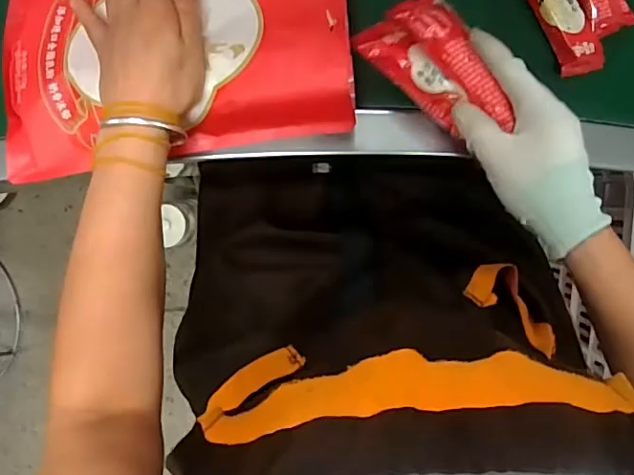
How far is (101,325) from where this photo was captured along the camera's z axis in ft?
1.168

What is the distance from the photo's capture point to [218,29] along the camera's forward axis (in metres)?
0.424

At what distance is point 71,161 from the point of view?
46.0 cm

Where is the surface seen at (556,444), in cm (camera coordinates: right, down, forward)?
(9.9, 7.9, 21.3)

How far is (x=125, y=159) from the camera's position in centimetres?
37.9

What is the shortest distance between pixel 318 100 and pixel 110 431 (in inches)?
10.52

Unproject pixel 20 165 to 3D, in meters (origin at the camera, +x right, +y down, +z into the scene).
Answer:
(-0.249, -0.070, 0.457)

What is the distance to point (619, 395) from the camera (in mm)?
240

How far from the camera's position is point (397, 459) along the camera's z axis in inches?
8.59

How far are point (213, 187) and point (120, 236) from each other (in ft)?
0.810

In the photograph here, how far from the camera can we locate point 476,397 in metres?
0.242

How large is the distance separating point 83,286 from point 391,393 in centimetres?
21.8

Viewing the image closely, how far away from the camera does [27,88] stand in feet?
1.465

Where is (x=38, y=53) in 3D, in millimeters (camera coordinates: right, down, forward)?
(-227, -166, 442)

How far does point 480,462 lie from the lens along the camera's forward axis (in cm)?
20.9

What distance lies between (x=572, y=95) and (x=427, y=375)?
0.312 m
